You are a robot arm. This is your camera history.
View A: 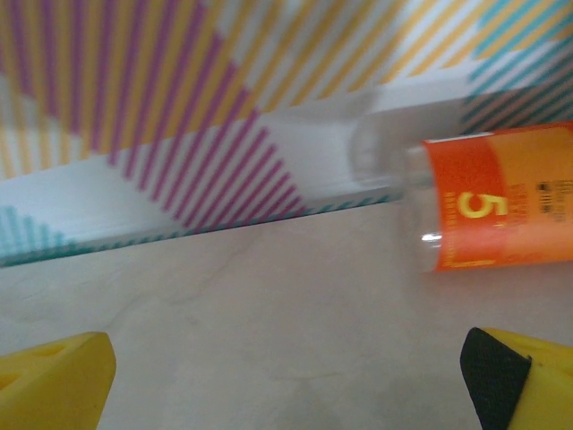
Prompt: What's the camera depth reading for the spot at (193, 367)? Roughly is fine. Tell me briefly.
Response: The scene depth at the spot at (193, 367) is 19 centimeters.

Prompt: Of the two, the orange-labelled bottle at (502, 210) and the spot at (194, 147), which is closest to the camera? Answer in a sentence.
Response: For the orange-labelled bottle at (502, 210) versus the spot at (194, 147), closer to the camera is the orange-labelled bottle at (502, 210).

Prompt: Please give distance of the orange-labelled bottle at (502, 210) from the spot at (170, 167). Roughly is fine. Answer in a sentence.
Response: The distance of the orange-labelled bottle at (502, 210) from the spot at (170, 167) is about 15 centimeters.

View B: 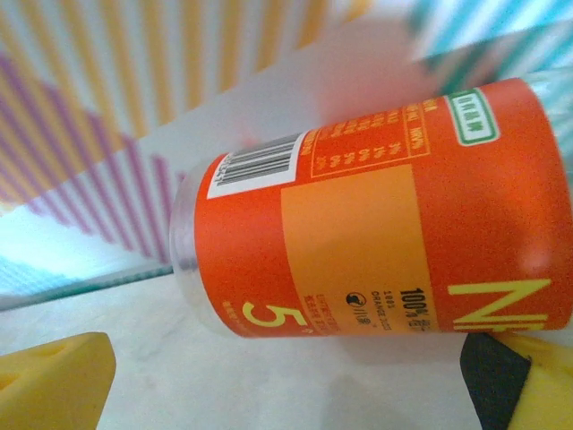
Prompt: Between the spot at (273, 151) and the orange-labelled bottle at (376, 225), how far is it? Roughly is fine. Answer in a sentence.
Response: Measured point to point, the orange-labelled bottle at (376, 225) and the spot at (273, 151) are 4 centimeters apart.

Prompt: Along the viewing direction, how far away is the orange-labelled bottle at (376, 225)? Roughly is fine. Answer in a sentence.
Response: The scene depth at the orange-labelled bottle at (376, 225) is 7 centimeters.

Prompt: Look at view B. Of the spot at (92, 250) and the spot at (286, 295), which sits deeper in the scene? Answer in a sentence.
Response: Of the spot at (92, 250) and the spot at (286, 295), the more distant from the viewpoint is the spot at (92, 250).

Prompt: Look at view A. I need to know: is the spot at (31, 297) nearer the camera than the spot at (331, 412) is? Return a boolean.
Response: false

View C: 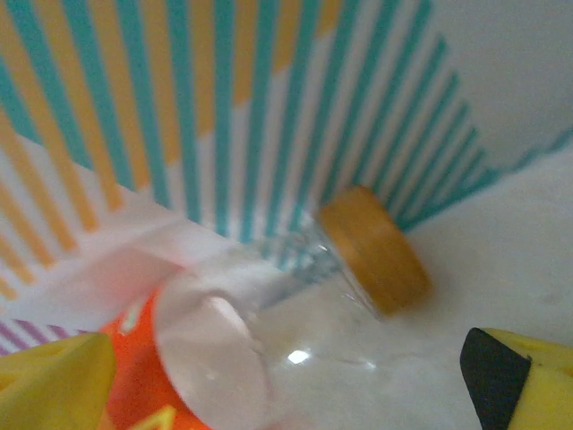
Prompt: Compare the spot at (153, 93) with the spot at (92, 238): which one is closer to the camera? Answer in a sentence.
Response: From the camera's viewpoint, the closer of the spot at (153, 93) and the spot at (92, 238) is the spot at (153, 93).

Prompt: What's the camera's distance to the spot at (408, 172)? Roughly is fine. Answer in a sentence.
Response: The camera is separated from the spot at (408, 172) by 12 centimeters.

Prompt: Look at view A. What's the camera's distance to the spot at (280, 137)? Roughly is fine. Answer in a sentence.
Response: The spot at (280, 137) lies at roughly 17 centimeters from the camera.

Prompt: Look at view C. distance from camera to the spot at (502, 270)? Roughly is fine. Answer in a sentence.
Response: The spot at (502, 270) lies at roughly 11 centimeters from the camera.

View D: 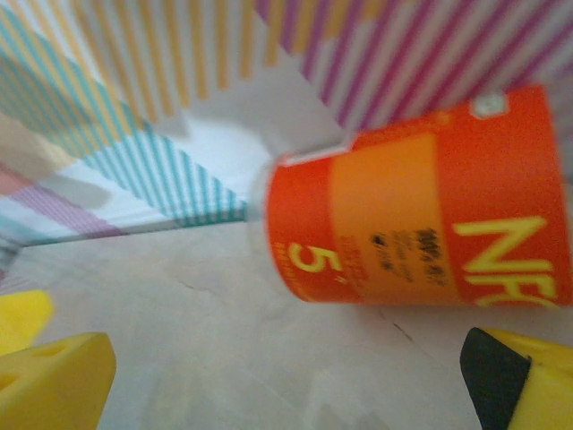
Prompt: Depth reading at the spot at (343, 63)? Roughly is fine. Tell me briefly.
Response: The spot at (343, 63) sits 11 centimeters from the camera.

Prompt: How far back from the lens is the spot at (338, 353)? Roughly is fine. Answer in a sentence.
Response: The camera is separated from the spot at (338, 353) by 14 centimeters.

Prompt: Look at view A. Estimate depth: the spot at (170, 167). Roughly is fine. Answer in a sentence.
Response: Looking through the camera, the spot at (170, 167) is about 19 centimeters away.

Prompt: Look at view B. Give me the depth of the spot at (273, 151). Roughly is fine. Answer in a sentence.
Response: The spot at (273, 151) appears at a camera distance of 9 centimeters.

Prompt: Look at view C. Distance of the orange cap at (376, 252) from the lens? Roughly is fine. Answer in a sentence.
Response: The orange cap at (376, 252) has a depth from the camera of 11 centimeters.

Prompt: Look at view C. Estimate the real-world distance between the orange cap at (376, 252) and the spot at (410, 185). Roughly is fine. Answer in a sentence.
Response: Measured point to point, the orange cap at (376, 252) and the spot at (410, 185) are 3 centimeters apart.

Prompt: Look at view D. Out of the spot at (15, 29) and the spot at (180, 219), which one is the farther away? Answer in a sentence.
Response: Ranking the spot at (15, 29) and the spot at (180, 219) by depth, the farther comes out as the spot at (180, 219).

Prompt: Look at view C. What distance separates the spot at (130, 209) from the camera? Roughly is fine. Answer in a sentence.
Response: The spot at (130, 209) appears at a camera distance of 10 centimeters.

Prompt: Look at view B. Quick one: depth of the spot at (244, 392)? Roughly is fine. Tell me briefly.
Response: The depth of the spot at (244, 392) is 14 centimeters.

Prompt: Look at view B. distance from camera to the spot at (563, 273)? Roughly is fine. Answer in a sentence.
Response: The estimated depth of the spot at (563, 273) from the camera is 6 centimeters.

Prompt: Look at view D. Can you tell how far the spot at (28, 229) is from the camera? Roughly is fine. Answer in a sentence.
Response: The distance from the camera to the spot at (28, 229) is 43 centimeters.

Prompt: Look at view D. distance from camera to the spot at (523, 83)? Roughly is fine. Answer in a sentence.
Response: The spot at (523, 83) has a depth from the camera of 10 centimeters.

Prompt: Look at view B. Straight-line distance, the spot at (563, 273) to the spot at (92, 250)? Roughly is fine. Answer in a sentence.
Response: The 3D distance between the spot at (563, 273) and the spot at (92, 250) comes to 21 centimeters.

